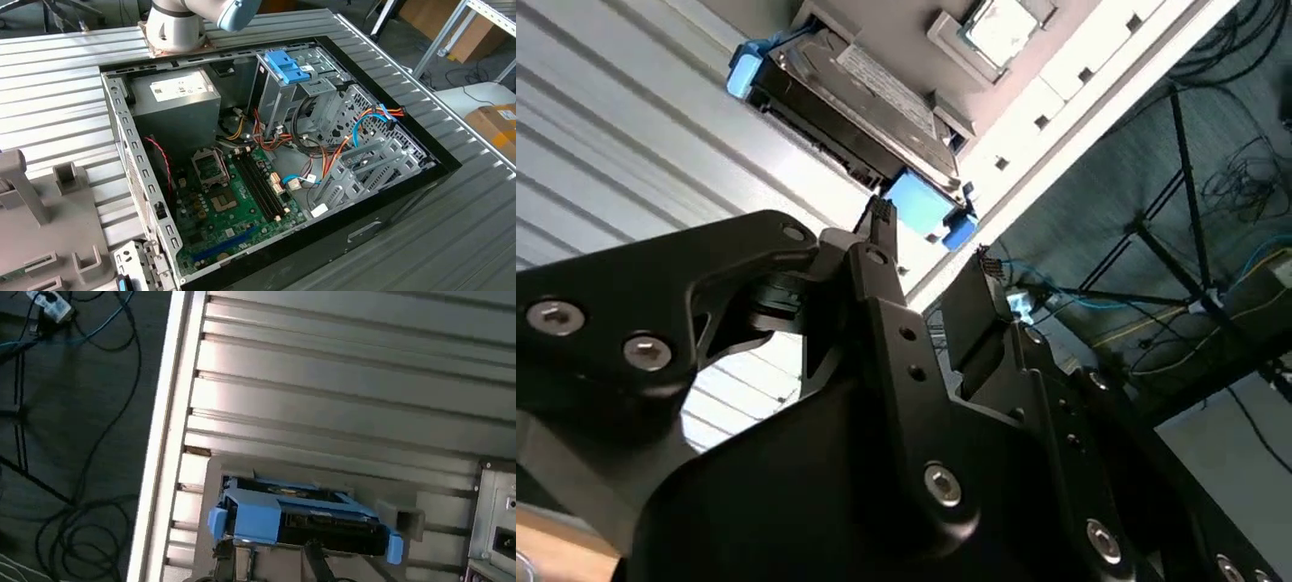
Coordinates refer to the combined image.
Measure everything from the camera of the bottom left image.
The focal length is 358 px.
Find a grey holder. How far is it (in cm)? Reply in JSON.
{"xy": [269, 472], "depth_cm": 36.3}
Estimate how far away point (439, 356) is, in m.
0.37
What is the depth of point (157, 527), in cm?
37.3
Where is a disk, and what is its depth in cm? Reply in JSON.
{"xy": [300, 519], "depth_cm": 21.6}
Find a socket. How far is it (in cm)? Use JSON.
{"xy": [503, 542], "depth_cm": 33.2}
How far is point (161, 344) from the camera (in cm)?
120.1
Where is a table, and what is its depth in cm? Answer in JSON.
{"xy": [360, 343], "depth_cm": 37.1}
